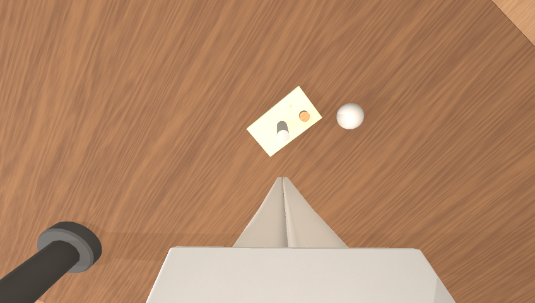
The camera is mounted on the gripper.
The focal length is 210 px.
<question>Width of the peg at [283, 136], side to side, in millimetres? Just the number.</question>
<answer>13</answer>
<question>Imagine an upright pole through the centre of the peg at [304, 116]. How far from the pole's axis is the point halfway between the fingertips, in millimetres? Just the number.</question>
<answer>41</answer>
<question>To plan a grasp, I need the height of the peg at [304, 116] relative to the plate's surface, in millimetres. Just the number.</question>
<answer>10</answer>
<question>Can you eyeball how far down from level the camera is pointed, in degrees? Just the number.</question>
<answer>71</answer>
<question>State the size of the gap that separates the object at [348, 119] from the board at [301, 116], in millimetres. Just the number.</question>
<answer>17</answer>
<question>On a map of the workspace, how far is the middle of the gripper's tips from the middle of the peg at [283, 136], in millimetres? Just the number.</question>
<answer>15</answer>
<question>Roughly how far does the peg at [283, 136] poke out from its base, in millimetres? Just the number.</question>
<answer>52</answer>
